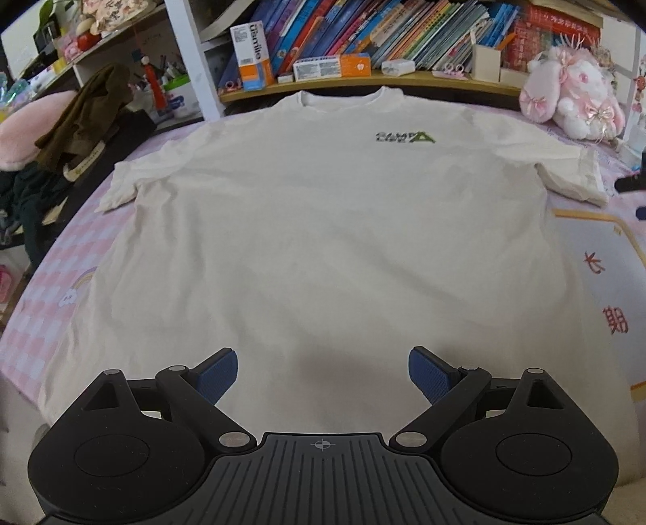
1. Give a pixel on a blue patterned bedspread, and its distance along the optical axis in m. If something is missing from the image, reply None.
None
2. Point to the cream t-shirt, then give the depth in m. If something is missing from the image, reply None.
(323, 226), 0.265 m
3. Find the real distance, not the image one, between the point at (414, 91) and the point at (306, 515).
around 0.613 m
